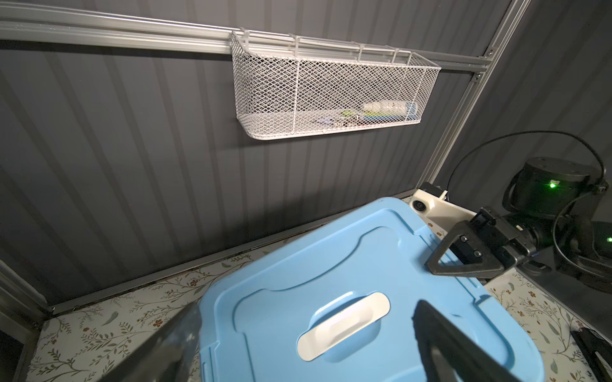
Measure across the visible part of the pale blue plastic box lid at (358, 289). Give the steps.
Actual span ≈ 34.0 cm
Opposite edges: (208, 289), (485, 289)
Span in the image = 485 - 208 = 277 px
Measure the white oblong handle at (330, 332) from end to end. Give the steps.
Actual span ≈ 11.7 cm
Opposite edges: (298, 352), (387, 298)
Span in the image = √((387 - 298)² + (352 - 298)²) = 104 px
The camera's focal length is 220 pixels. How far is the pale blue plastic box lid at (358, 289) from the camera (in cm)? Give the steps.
Depth = focal length × actual span / span in the image = 220 × 34.0 / 277 = 27.0 cm
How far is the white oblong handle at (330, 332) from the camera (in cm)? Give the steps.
Depth = focal length × actual span / span in the image = 220 × 11.7 / 104 = 24.8 cm
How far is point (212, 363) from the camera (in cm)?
23.3
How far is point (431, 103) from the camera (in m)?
0.67
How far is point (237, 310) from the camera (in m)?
0.27
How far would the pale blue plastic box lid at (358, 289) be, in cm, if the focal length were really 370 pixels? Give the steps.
Depth = focal length × actual span / span in the image = 370 × 34.0 / 277 = 45.4 cm
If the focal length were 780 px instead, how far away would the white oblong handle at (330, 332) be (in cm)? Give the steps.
Depth = focal length × actual span / span in the image = 780 × 11.7 / 104 = 87.8 cm
